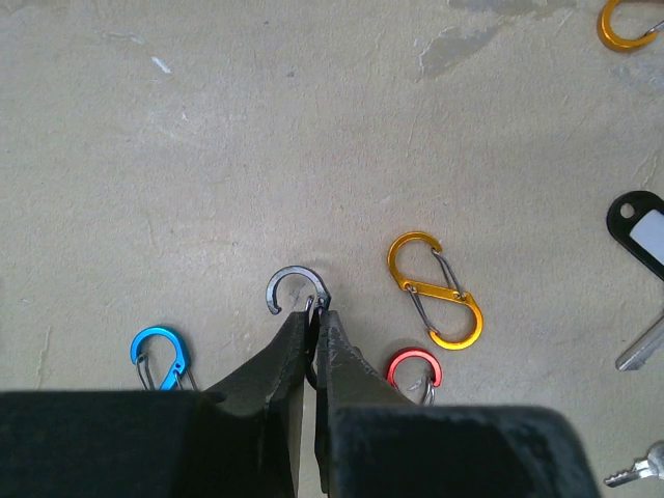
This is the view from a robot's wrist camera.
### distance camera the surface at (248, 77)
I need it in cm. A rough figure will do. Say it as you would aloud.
Sixteen centimetres.

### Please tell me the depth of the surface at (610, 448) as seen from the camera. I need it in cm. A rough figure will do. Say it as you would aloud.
Sixteen centimetres.

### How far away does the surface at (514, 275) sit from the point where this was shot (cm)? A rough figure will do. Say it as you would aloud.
Sixteen centimetres.

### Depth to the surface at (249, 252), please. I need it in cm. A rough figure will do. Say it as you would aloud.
Seventeen centimetres.

